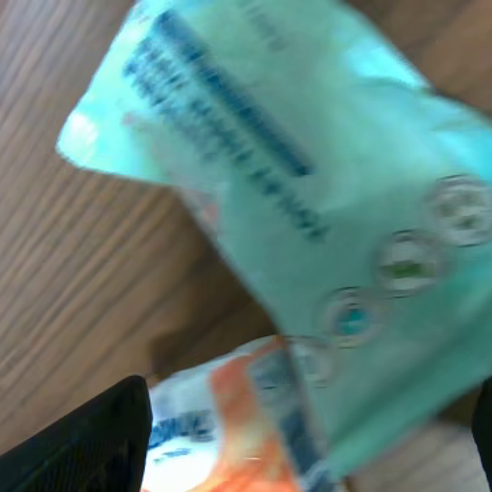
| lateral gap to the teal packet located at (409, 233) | 2.0 centimetres right |
